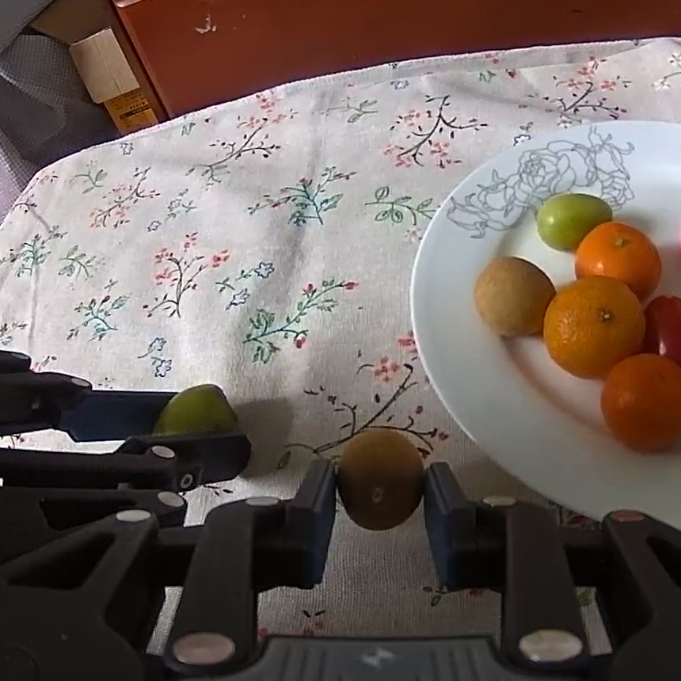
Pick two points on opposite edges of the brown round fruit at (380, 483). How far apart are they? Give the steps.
Actual span ≈ 2.5 cm
Opposite edges: (380, 429), (380, 530)
Span in pixels = 530 - 429 = 101 px
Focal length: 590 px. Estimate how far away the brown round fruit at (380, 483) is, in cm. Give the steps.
Distance from the camera = focal length × actual span / span in pixels = 590 × 2.5 / 101 = 14.6 cm
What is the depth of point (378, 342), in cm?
23.7
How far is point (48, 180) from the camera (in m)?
0.399
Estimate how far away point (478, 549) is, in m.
0.095
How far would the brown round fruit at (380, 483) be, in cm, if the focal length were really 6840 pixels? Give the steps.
Distance from the camera = focal length × actual span / span in pixels = 6840 × 2.5 / 101 = 169.3 cm
